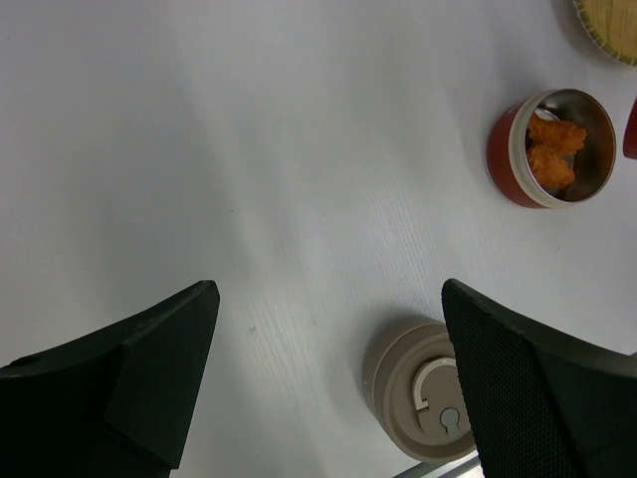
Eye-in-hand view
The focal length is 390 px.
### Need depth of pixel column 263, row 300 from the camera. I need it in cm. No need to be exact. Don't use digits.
thirty-five centimetres

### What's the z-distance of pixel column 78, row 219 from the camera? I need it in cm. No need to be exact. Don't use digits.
thirty-one centimetres

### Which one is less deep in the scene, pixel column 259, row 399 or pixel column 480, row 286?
pixel column 259, row 399

